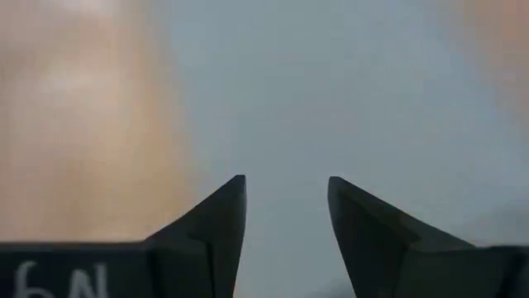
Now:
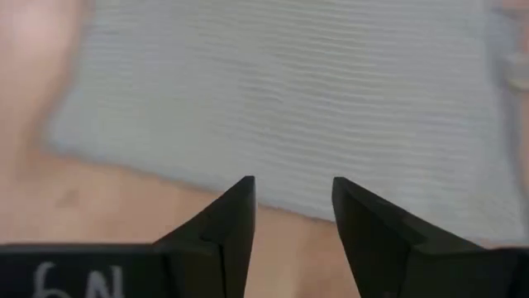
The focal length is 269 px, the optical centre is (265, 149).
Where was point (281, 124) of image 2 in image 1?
[258, 90]
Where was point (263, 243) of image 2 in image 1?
[271, 211]
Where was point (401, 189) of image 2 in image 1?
[399, 114]
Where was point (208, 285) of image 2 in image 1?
on the gripper
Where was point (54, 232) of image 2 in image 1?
hidden
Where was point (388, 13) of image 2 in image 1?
out of view
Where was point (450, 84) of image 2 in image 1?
out of view
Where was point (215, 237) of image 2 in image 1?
on the gripper
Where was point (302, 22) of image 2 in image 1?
out of view
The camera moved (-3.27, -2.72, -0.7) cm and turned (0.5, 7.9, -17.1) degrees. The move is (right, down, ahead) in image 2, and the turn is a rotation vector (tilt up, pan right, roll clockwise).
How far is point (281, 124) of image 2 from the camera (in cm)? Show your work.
In image 1: (258, 90)
Lens distortion: small
Corrected for the turn = (258, 90) rotated by (-0.5, -7.9, 17.1) degrees = (239, 87)
Shift in x = 239 − 281 = -42 px
Pixels from centre = 239 − 265 = -26 px
Depth = (focal length × move right − pixels from centre × move ahead) / shift = (269 × (-3.27) − (-26) × (-0.7)) / (-42) = (-879.63 − 18.2) / (-42) = -897.83 / (-42) = 21.4 cm
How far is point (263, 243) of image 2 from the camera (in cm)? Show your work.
In image 1: (271, 211)
Lens distortion: small
Corrected for the turn = (271, 211) rotated by (-0.5, -7.9, 17.1) degrees = (215, 208)
Shift in x = 215 − 263 = -48 px
Pixels from centre = 215 − 265 = -50 px
Depth = (focal length × move right − pixels from centre × move ahead) / shift = (269 × (-3.27) − (-50) × (-0.7)) / (-48) = (-879.63 − 35) / (-48) = -914.63 / (-48) = 19.1 cm
